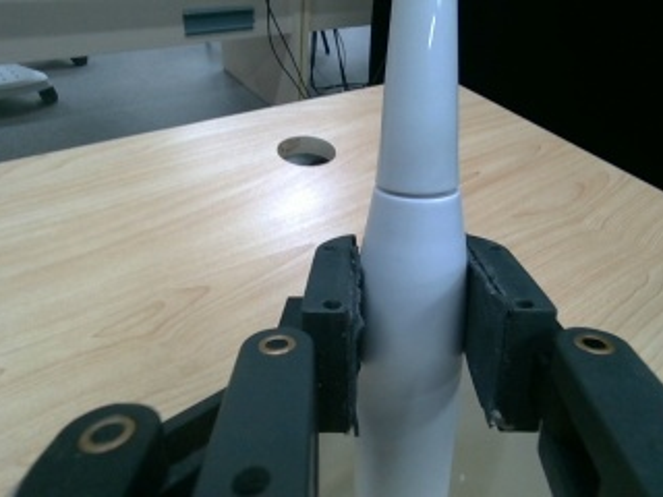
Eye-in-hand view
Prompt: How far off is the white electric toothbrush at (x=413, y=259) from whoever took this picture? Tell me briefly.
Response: Close to 8.8 cm.

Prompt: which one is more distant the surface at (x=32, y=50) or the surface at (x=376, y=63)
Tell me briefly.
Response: That would be the surface at (x=376, y=63).

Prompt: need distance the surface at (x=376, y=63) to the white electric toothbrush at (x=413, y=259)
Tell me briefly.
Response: It comes to 134.5 cm.

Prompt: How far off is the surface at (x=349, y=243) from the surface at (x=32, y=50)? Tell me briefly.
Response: 129.9 cm

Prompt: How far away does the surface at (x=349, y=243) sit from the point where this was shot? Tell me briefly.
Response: Its depth is about 10.7 cm.

